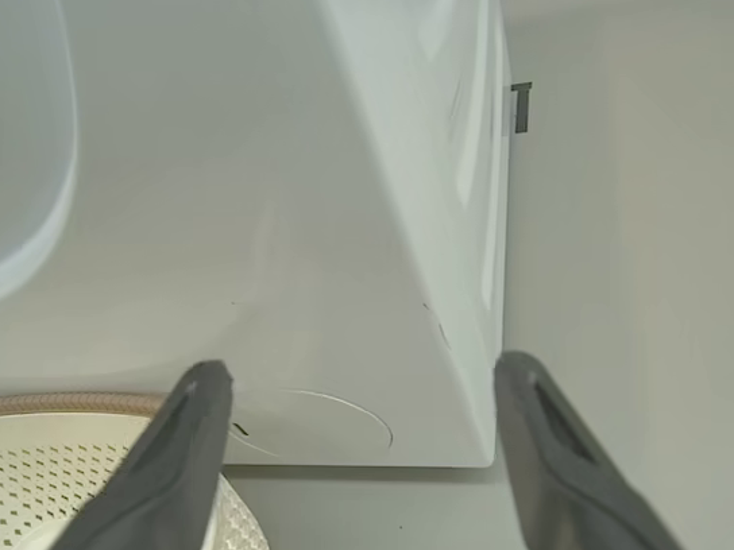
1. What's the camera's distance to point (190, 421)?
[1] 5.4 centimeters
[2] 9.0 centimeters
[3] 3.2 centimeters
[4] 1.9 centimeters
[2]
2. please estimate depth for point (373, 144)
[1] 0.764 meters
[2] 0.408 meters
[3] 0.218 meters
[3]
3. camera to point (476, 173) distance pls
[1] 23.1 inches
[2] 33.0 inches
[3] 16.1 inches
[3]
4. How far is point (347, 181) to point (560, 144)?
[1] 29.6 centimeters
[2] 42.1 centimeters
[2]
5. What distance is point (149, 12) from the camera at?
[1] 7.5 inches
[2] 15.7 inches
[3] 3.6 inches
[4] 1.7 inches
[1]
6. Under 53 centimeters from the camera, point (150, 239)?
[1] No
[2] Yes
[2]
